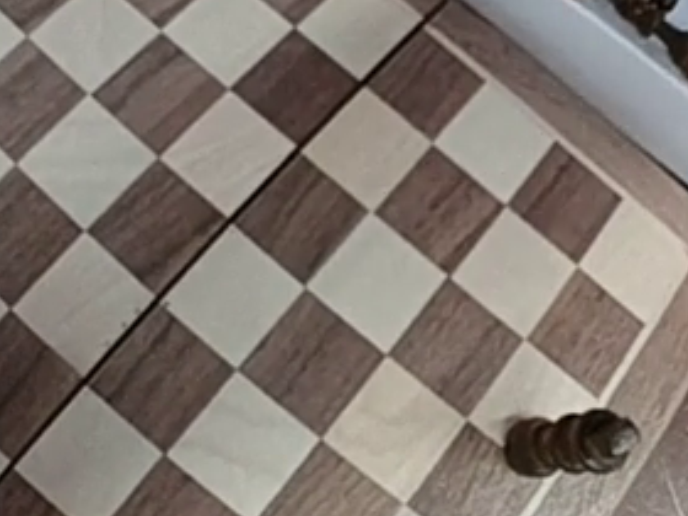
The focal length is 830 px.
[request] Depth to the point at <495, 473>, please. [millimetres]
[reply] It's about 232mm away.
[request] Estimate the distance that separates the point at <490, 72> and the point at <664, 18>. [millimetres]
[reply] Somewhere around 102mm.
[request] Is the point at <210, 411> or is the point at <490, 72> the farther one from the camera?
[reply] The point at <490, 72>, it's more distant.
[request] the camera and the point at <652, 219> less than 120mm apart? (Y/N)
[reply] N
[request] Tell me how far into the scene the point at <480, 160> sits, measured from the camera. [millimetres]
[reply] Approximately 256mm.
